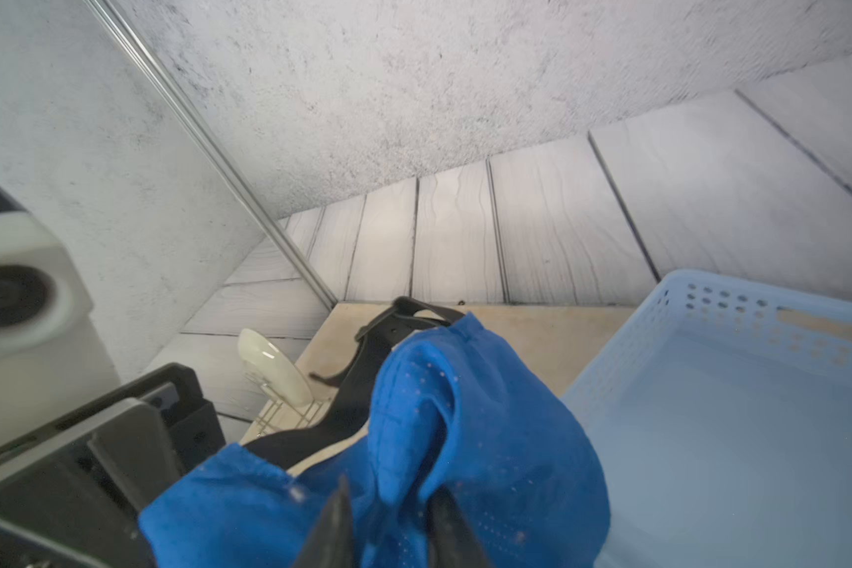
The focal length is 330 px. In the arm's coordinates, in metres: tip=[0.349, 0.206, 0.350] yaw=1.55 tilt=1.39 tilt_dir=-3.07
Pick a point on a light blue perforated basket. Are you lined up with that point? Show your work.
Light blue perforated basket: at (721, 402)
Where the gripper would land if it went straight down: (394, 495)
Offset right in the picture ~ 0.207 m
Offset up in the picture ~ 0.169 m
Picture right, in the arm's axes = (cos(yaw), sin(yaw)) = (cos(1.55), sin(1.55)) = (0.021, 1.000)
Picture up, in the arm's axes = (-sin(yaw), cos(yaw)) = (-1.000, 0.021)
Move = offset right * picture right + offset up * picture up = 0.207 * (0.021, 1.000) + 0.169 * (-1.000, 0.021) = (-0.165, 0.211) m
Target = tip + move = (0.349, 0.206) + (-0.165, 0.211) = (0.184, 0.417) m
Distance to move = sqrt((-0.165)**2 + 0.211**2) = 0.268 m
Lined up (within 0.02 m)? 0.268 >= 0.02, so no
